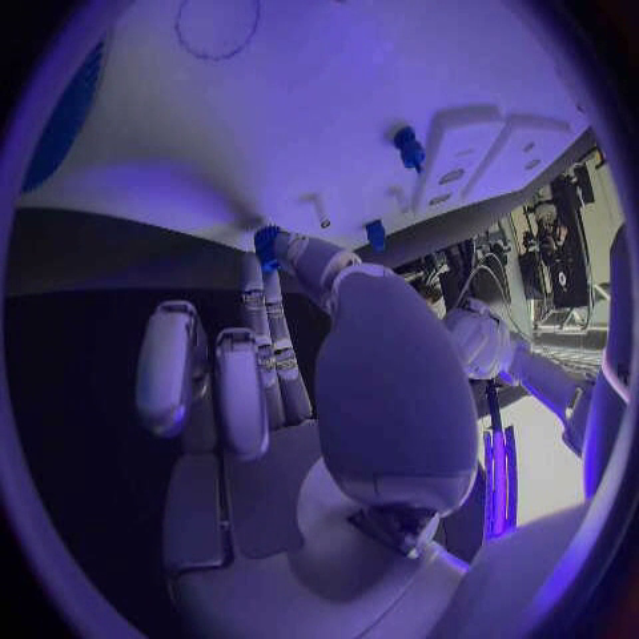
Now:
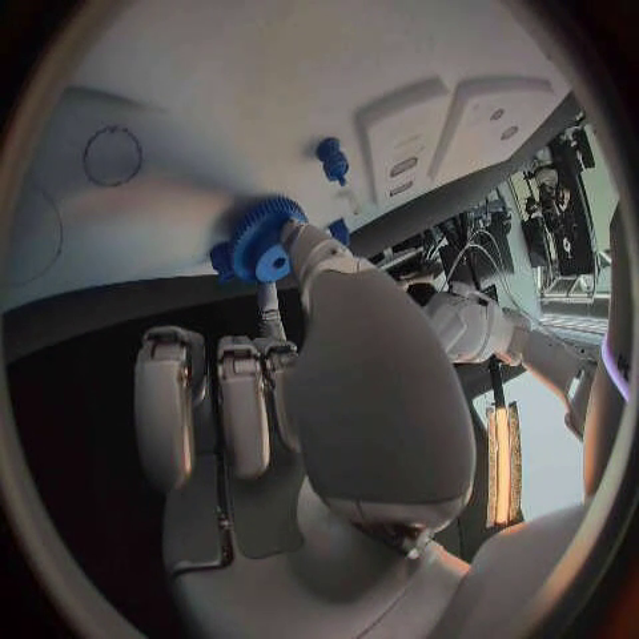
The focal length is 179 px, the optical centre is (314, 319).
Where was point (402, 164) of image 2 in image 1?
[451, 174]
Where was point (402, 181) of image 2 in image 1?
[443, 192]
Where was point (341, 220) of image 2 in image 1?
[379, 221]
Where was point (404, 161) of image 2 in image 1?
[453, 172]
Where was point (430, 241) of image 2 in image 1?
[431, 267]
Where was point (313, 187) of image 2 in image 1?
[376, 174]
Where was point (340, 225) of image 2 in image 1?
[376, 226]
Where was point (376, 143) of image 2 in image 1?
[443, 146]
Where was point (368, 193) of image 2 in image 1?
[411, 198]
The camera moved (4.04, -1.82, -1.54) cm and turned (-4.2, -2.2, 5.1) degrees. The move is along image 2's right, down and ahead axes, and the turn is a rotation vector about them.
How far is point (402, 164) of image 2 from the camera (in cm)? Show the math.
Same point in image 1: (451, 174)
Lens distortion: too large to triangulate
Estimated depth ≈ 10.7 cm
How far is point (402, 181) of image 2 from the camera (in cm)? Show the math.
Same point in image 1: (443, 192)
Lens distortion: too large to triangulate
Estimated depth ≈ 13.3 cm
